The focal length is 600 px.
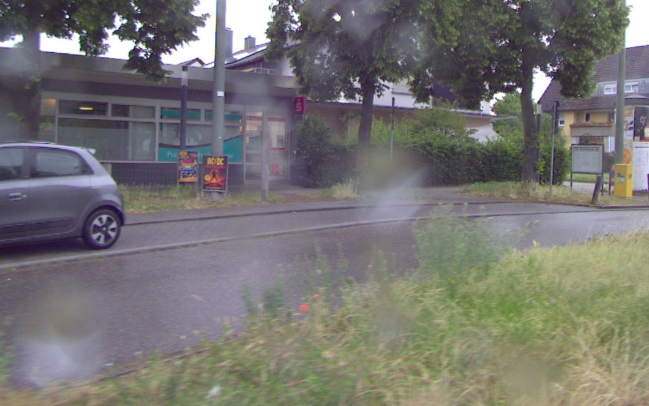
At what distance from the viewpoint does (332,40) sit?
1717 centimetres

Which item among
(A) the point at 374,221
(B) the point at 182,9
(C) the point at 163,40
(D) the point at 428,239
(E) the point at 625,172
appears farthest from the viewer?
(E) the point at 625,172

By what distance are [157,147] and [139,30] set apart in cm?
646

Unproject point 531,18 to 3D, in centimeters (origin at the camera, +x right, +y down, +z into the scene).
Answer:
(715, -617, 2084)

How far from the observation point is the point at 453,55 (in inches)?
805

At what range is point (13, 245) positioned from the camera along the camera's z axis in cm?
837

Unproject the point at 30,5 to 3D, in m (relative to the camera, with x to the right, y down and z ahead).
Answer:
(-6.54, -4.21, 12.77)

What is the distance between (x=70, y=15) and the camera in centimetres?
1294

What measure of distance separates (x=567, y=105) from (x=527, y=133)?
48.5 m

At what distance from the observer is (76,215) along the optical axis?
847 centimetres

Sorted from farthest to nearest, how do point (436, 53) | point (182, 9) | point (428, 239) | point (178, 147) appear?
point (436, 53) > point (178, 147) > point (182, 9) > point (428, 239)

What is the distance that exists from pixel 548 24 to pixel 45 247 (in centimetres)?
1649

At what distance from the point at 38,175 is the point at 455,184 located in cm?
1771

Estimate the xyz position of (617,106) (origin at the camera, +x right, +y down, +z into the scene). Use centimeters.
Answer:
(1219, -392, 2561)

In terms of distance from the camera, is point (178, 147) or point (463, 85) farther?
point (463, 85)

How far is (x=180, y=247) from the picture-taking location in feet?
30.3

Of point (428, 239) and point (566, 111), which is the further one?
point (566, 111)

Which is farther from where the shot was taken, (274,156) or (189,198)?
(274,156)

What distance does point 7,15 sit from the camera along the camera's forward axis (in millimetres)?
12171

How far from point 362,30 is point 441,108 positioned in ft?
42.8

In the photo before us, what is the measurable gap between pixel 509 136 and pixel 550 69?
6.55 metres

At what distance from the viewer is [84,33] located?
1592 cm

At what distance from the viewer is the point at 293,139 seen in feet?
76.8
